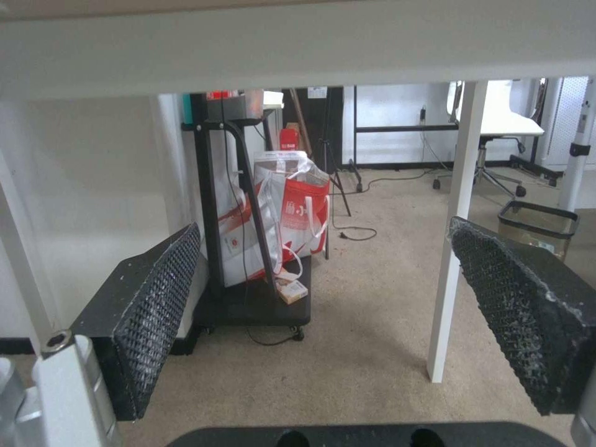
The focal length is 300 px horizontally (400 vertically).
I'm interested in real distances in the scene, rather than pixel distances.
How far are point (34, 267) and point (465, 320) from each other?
4.882 feet

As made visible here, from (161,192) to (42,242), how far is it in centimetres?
40.5

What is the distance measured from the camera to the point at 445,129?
7.957 ft

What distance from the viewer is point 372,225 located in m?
1.816

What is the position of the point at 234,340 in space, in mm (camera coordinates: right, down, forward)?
(-222, 303, 1058)

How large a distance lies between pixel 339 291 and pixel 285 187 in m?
0.408

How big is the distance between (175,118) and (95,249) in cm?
38.8

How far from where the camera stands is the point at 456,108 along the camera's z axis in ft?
6.904

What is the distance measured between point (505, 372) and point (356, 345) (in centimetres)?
47.0

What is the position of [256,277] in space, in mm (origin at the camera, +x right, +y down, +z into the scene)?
(-155, 145, 1110)

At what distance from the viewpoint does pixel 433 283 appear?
1.342 m

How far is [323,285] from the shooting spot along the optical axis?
1320 millimetres

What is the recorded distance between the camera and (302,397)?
89.3cm

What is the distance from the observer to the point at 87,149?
833mm

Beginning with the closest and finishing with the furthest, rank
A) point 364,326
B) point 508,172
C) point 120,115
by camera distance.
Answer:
point 120,115 < point 364,326 < point 508,172

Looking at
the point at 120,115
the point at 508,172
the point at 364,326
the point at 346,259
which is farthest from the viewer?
the point at 508,172

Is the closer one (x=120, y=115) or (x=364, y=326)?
(x=120, y=115)

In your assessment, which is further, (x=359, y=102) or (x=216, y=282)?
(x=359, y=102)

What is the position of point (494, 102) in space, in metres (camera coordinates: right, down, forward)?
(1.444, -0.678, 2.202)

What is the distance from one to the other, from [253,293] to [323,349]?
293 mm

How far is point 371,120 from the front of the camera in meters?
2.772

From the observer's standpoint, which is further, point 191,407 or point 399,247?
point 399,247

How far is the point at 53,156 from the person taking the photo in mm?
841
